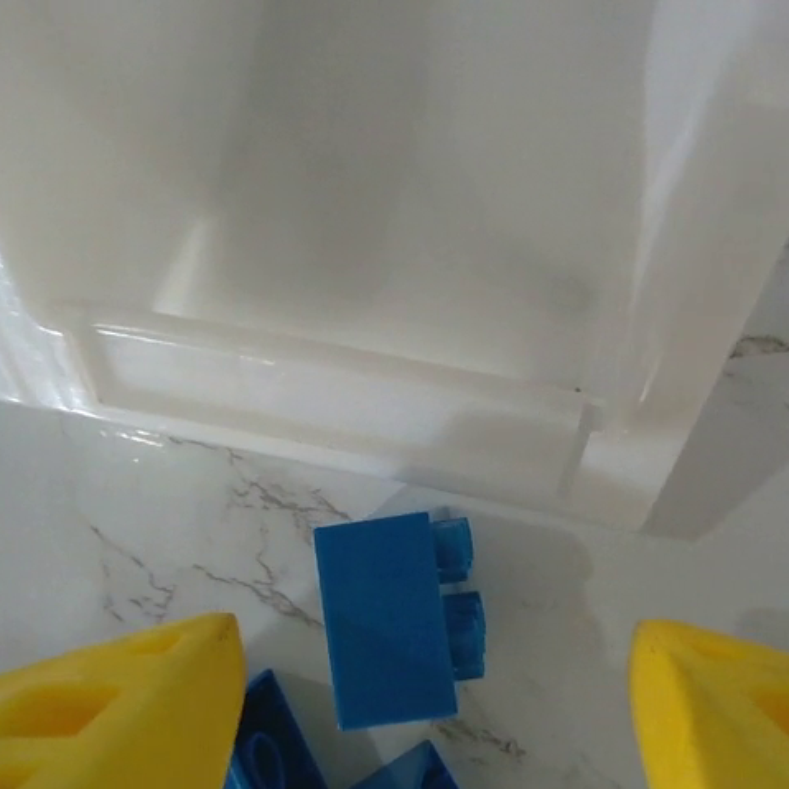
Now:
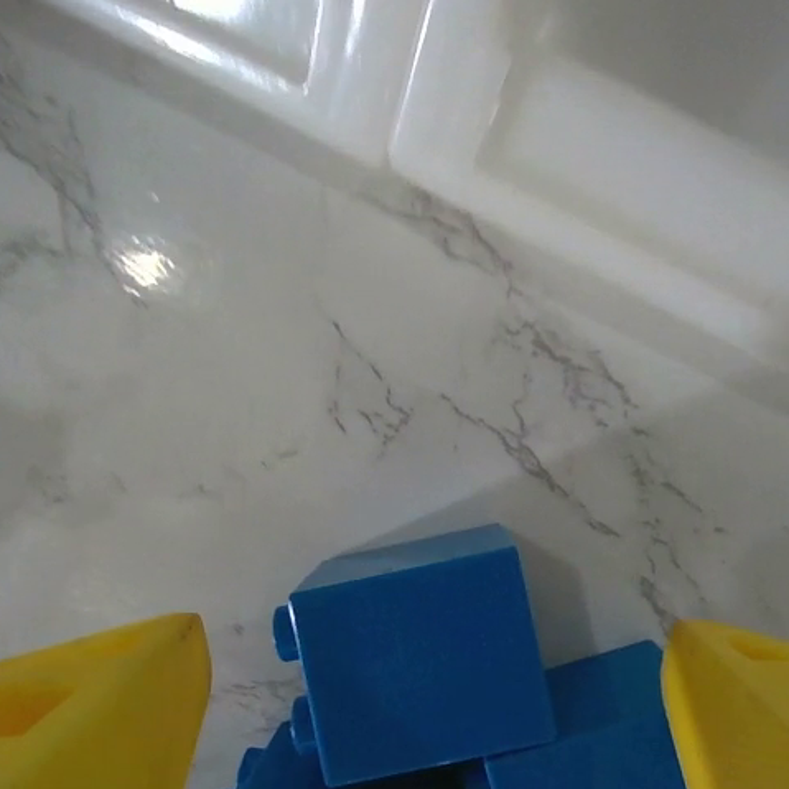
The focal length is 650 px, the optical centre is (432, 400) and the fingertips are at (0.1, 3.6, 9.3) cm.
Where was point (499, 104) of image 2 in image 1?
[86, 365]
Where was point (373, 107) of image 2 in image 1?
[8, 380]
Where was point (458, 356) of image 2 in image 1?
[201, 528]
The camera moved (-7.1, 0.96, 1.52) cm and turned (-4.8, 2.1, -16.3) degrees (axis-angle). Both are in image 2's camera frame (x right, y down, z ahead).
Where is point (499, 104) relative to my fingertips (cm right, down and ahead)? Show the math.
Same point in image 1: (86, 365)
Lens distortion: small
Corrected for the turn = (86, 365) rotated by (4.8, -2.1, 16.3) degrees = (82, 207)
Shift in x = 82 − 499 = -417 px
Pixels from centre = 82 − 432 = -350 px
Depth = (focal length × move right − pixels from centre × move ahead) / shift = (650 × (-7.1) − (-350) × 1.52) / (-417) = (-4615 − (-532)) / (-417) = -4083 / (-417) = 9.8 cm
Right of the camera = (x − centre x) × depth / focal length = (499 − 432) × 9.8 / 650 = 1.0 cm
Down from the camera = (y − centre y) × depth / focal length = (104 − 400) × 9.8 / 650 = -4.5 cm
Offset = (right, down, depth) − fingertips = (1.0, -4.5, 9.8) − (0.1, 3.6, 9.3) = (0.9, -8.1, 0.5) cm
Between the fingers? no
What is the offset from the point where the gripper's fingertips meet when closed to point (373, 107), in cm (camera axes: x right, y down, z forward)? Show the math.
Same point in image 1: (8, 380)
Lens distortion: small
Corrected for the turn = (8, 380) rotated by (4.8, -2.1, 16.3) degrees = (-1, 198)
Shift in x = -1 − 373 = -374 px
Pixels from centre = -1 − 432 = -433 px
Depth = (focal length × move right − pixels from centre × move ahead) / shift = (650 × (-7.1) − (-433) × 1.52) / (-374) = (-4615 − (-658.16)) / (-374) = -3956.84 / (-374) = 10.6 cm
Right of the camera = (x − centre x) × depth / focal length = (373 − 432) × 10.6 / 650 = -1.0 cm
Down from the camera = (y − centre y) × depth / focal length = (107 − 400) × 10.6 / 650 = -4.8 cm
Offset = (right, down, depth) − fingertips = (-1.0, -4.8, 10.6) − (0.1, 3.6, 9.3) = (-1.1, -8.4, 1.3) cm
Between the fingers? no
